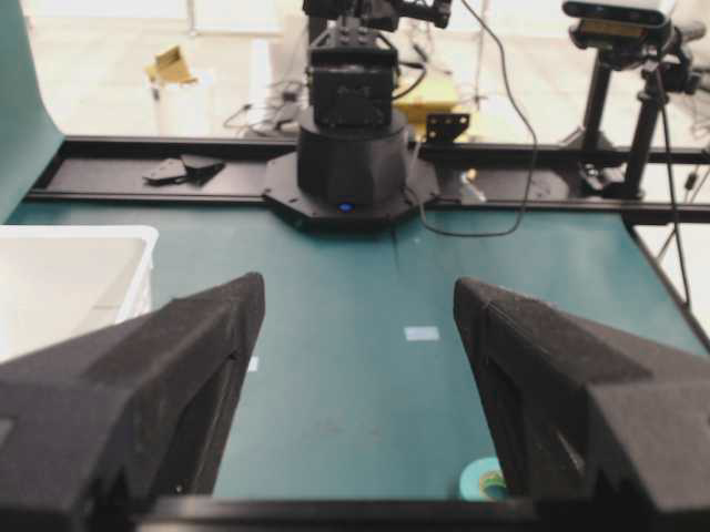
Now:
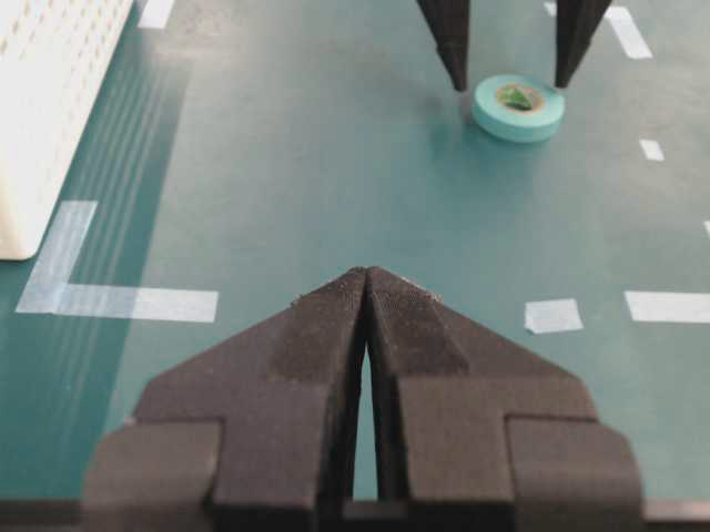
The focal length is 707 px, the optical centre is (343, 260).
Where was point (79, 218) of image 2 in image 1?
out of view
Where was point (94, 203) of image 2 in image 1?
out of view
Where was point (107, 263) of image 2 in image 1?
out of view
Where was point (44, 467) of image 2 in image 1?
out of view
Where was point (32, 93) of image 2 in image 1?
out of view
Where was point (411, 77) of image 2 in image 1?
[404, 462]
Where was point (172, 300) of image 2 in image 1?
out of view
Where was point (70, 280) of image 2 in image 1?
out of view
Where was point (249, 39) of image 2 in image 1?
[257, 427]
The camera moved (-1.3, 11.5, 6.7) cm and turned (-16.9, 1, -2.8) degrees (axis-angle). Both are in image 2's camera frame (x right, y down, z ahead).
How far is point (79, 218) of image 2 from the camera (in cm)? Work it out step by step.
Same point in image 1: out of view, so can't triangulate
Estimated depth: about 36.1 cm
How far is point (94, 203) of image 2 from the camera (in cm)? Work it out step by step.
Same point in image 1: out of view, so can't triangulate
Estimated depth: about 37.0 cm
